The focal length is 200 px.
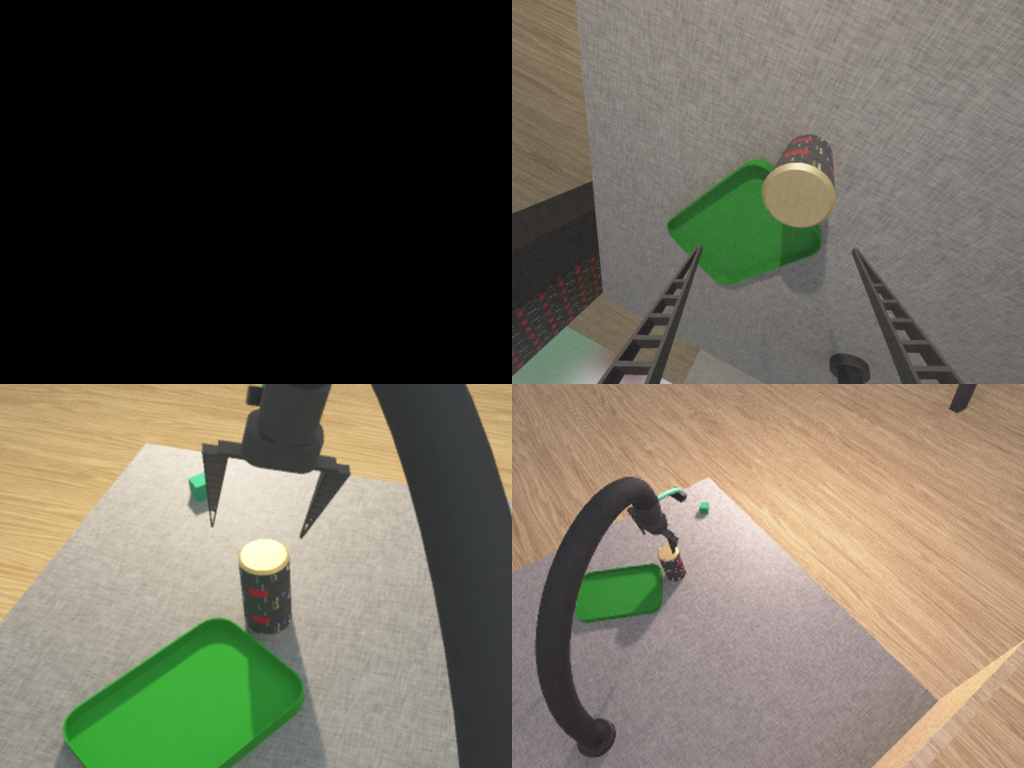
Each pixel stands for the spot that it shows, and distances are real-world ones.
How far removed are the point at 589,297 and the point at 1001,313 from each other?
215.9 centimetres

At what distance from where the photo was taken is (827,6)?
205 mm

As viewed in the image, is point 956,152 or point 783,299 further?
point 783,299

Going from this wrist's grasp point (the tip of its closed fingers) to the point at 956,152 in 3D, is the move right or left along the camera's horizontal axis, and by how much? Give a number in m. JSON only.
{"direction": "right", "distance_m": 0.214}

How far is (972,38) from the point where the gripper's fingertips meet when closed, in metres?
0.267

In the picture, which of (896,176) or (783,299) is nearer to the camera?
(896,176)

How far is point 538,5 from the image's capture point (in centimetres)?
97.4

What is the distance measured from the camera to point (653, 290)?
567 millimetres

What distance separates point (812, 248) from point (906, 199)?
0.157 meters

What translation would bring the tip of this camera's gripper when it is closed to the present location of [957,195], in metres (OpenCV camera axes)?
(0.234, -0.036, 0.113)

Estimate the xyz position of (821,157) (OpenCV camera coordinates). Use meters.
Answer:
(0.051, -0.033, 0.194)

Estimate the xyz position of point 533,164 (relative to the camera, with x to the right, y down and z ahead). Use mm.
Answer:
(-1799, -212, 1546)

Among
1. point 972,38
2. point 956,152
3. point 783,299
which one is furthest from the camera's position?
point 783,299

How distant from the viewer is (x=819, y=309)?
0.425 metres

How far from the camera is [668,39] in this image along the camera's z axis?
0.847 ft

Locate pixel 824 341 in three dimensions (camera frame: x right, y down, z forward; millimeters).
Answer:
(134, 349, 471)

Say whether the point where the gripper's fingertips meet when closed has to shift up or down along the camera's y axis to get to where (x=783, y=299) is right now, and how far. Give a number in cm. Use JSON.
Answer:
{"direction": "down", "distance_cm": 19.5}

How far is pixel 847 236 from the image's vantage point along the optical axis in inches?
12.76

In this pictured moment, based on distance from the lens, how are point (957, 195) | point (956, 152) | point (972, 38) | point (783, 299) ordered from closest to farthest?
1. point (972, 38)
2. point (956, 152)
3. point (957, 195)
4. point (783, 299)

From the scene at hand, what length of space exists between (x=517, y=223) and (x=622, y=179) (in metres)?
0.850

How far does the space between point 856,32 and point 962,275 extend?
0.368 meters

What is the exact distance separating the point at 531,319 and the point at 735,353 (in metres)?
1.306

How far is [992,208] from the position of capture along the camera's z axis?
252mm

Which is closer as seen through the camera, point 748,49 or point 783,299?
point 748,49

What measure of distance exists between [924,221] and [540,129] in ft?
6.924

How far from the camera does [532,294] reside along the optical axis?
90.5cm

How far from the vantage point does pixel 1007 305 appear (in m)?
0.308
